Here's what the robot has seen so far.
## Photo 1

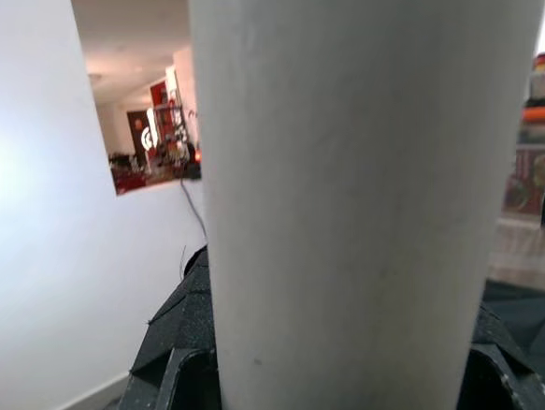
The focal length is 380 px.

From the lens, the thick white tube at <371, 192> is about 4.7 centimetres away.
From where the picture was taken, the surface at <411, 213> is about 4.8 centimetres away.
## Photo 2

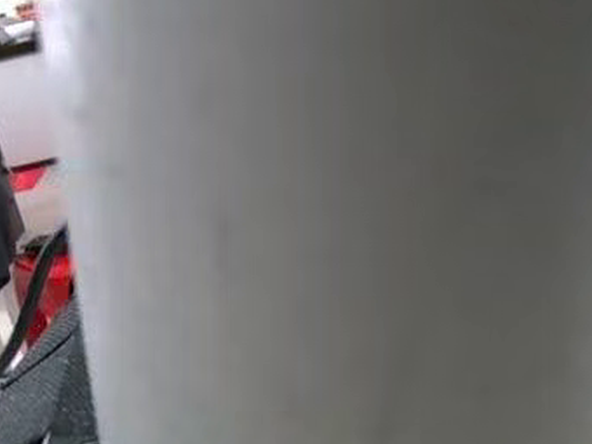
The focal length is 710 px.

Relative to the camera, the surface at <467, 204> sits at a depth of 4.8 centimetres.
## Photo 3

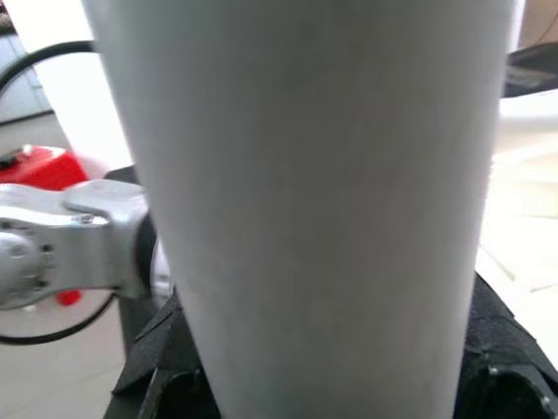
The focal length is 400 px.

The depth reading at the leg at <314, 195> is 4.3 centimetres.
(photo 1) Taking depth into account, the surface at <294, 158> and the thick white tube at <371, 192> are 1.0 centimetres apart.
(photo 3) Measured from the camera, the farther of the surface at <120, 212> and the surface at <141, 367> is the surface at <120, 212>.
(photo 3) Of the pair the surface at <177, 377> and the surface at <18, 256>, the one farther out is the surface at <18, 256>.
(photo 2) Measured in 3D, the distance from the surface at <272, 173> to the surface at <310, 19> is 1.1 centimetres.
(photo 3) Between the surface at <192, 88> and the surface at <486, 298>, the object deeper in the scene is the surface at <486, 298>.
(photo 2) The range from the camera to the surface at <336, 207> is 4.8 centimetres.
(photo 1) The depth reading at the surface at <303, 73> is 4.4 centimetres.
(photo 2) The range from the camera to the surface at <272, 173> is 4.8 centimetres.
